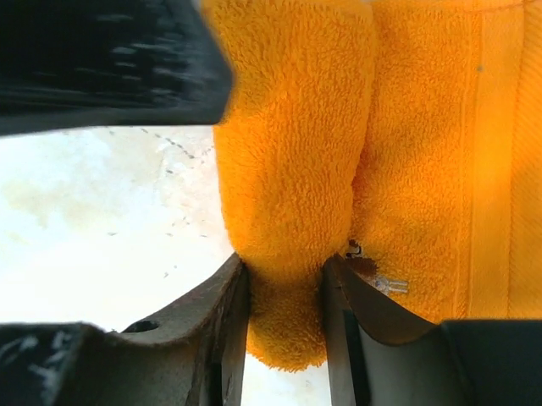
Are you pointing at the towel at pixel (384, 135) closely enough that the miss is under 3 centimetres?
A) No
B) Yes
=> A) No
How far in the gripper's pointing direction does the towel at pixel (384, 135) lie beyond the fingertips? Give it in cm. No need to be exact.
=> 3 centimetres
